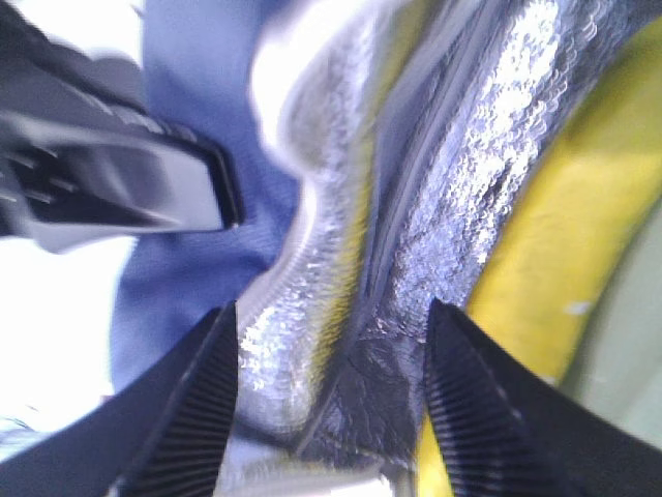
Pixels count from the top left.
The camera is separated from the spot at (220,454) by 10.5 cm.
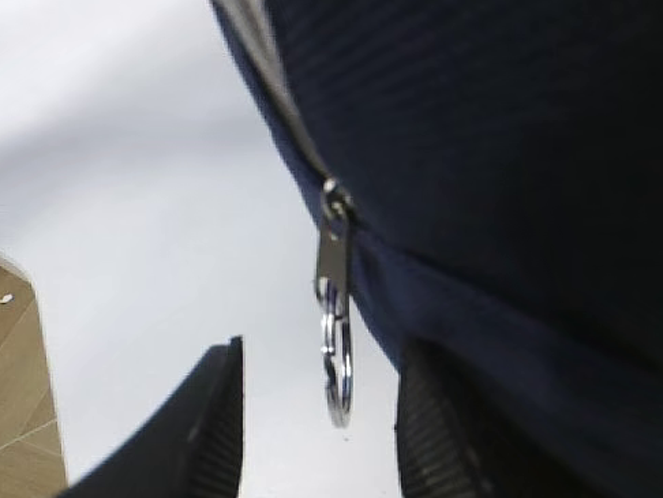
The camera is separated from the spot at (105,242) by 24.8 cm.
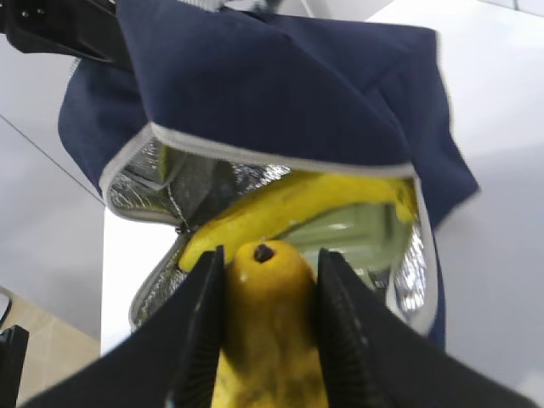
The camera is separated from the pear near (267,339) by 10.5 cm.
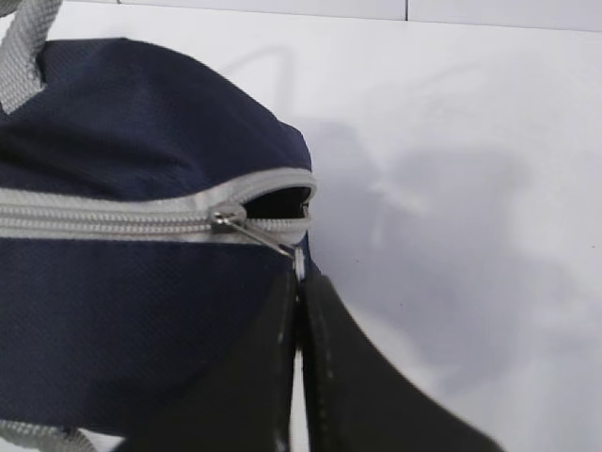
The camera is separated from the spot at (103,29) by 59.8 cm.
